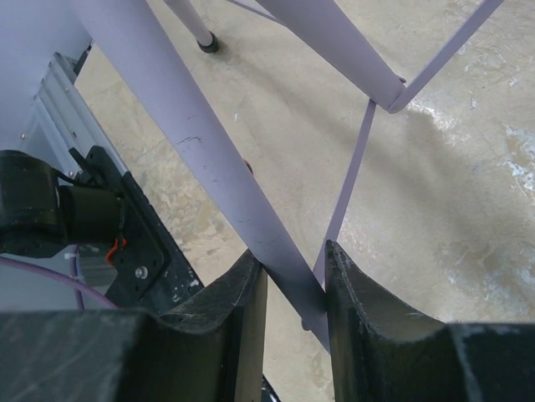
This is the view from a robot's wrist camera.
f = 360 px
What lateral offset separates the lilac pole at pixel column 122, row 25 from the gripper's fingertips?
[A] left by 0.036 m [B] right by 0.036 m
[A]
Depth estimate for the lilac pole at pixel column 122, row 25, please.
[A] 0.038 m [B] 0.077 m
[B]
